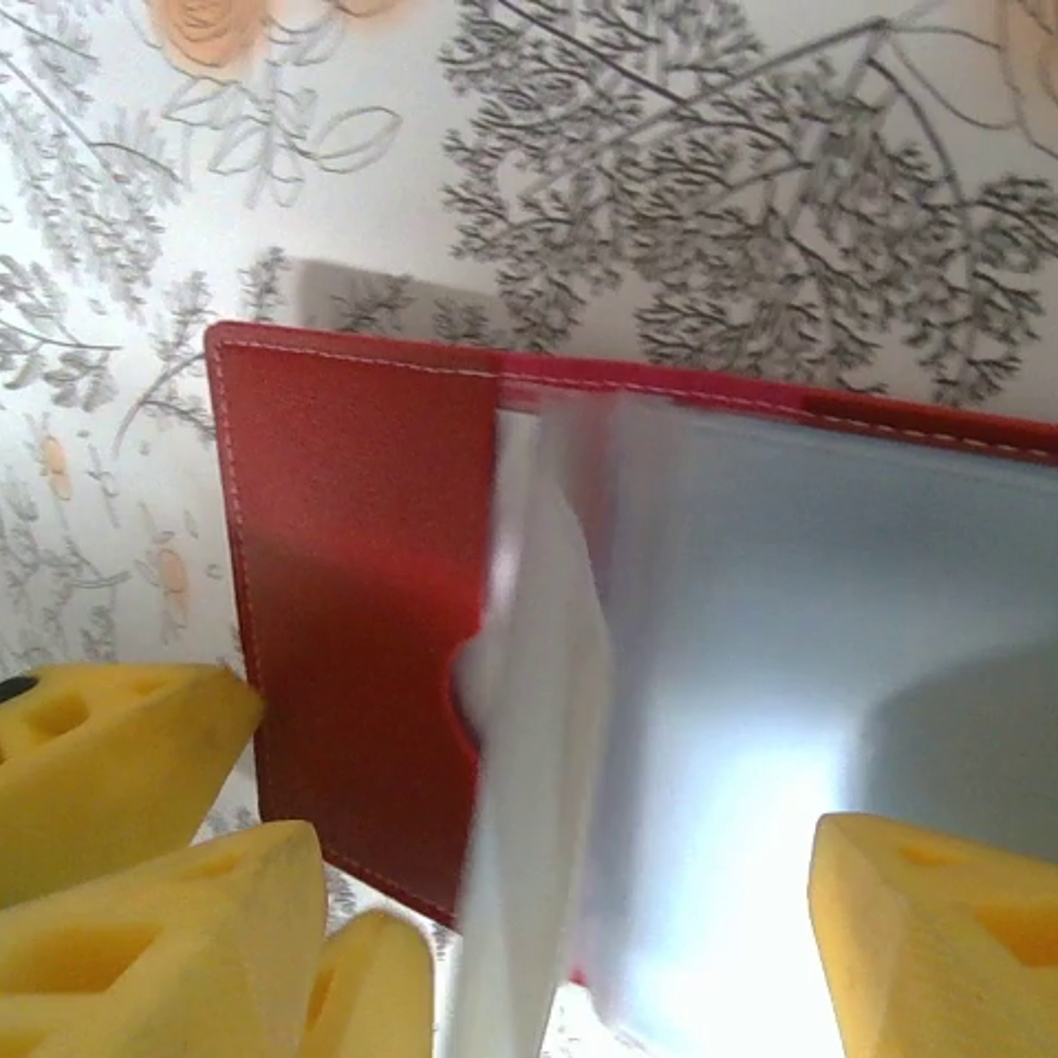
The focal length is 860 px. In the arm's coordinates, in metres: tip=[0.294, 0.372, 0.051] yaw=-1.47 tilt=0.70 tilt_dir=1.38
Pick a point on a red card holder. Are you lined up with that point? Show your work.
Red card holder: at (358, 441)
Going straight down, the gripper lands at: (701, 750)
Offset right in the picture ~ -0.057 m
Offset up in the picture ~ 0.038 m
Picture right, in the arm's axes = (cos(yaw), sin(yaw)) = (cos(-1.47), sin(-1.47)) = (0.101, -0.995)
Picture up, in the arm's axes = (-sin(yaw), cos(yaw)) = (0.995, 0.101)
Move = offset right * picture right + offset up * picture up = -0.057 * (0.101, -0.995) + 0.038 * (0.995, 0.101) = (0.032, 0.061) m
New position = tip + move = (0.294, 0.372) + (0.032, 0.061) = (0.326, 0.433) m
Distance to move = sqrt(0.032**2 + 0.061**2) = 0.069 m
Lined up (within 0.02 m)? 0.069 >= 0.02, so no
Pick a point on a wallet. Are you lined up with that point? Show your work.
Wallet: at (779, 605)
Going straight down, the gripper lands at: (701, 750)
Offset right in the picture ~ 0.009 m
Offset up in the picture ~ 0.023 m
Picture right, in the arm's axes = (cos(yaw), sin(yaw)) = (cos(-1.47), sin(-1.47)) = (0.101, -0.995)
Picture up, in the arm's axes = (-sin(yaw), cos(yaw)) = (0.995, 0.101)
Move = offset right * picture right + offset up * picture up = 0.009 * (0.101, -0.995) + 0.023 * (0.995, 0.101) = (0.024, -0.007) m
New position = tip + move = (0.294, 0.372) + (0.024, -0.007) = (0.318, 0.365) m
Distance to move = sqrt(0.024**2 + (-0.007)**2) = 0.025 m
Lined up (within 0.02 m)? 0.025 >= 0.02, so no
